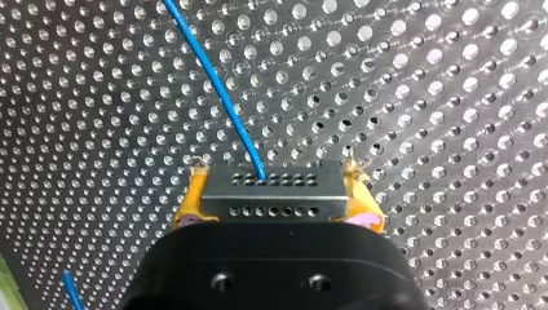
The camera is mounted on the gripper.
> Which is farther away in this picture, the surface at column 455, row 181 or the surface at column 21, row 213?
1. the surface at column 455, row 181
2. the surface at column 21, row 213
2
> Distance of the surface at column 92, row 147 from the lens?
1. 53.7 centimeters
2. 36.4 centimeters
2
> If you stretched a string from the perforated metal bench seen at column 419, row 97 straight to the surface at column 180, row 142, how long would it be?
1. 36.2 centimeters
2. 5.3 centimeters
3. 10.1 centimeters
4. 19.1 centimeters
4
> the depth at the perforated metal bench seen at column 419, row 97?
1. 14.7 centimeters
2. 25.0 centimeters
2
